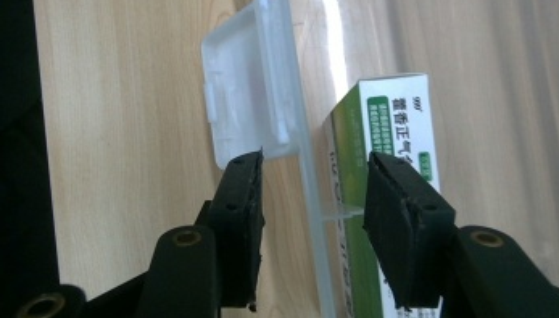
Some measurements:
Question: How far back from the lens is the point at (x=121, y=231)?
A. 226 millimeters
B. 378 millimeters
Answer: A.

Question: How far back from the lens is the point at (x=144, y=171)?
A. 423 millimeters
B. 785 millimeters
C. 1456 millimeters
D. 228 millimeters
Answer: D.

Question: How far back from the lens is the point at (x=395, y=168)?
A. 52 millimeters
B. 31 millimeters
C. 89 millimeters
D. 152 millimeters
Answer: C.

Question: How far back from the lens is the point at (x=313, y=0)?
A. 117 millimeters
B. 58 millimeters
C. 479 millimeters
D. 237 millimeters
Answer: D.

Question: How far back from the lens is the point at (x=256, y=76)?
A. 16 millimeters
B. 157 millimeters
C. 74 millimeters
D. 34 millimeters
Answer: B.

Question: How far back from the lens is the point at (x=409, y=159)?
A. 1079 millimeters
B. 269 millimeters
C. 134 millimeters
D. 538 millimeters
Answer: C.

